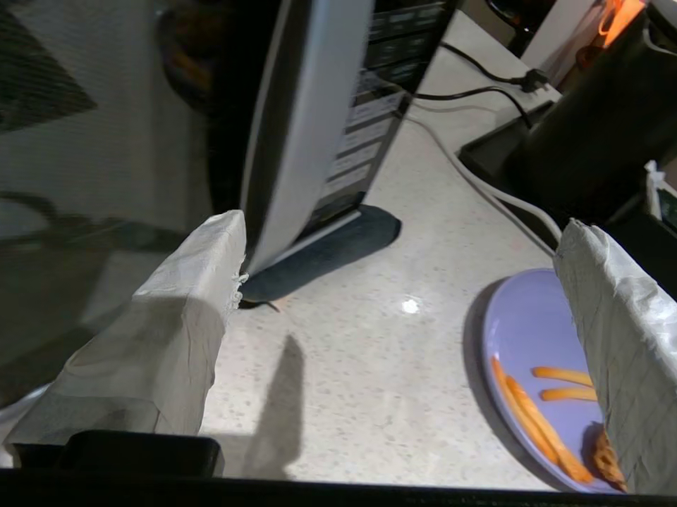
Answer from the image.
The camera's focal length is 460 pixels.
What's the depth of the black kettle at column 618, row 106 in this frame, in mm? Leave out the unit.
390
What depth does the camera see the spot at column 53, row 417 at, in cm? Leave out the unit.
7
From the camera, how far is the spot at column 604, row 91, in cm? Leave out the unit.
40
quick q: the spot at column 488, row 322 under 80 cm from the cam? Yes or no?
Yes
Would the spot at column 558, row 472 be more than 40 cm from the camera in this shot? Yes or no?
No
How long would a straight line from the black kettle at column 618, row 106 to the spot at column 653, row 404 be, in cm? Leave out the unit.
40
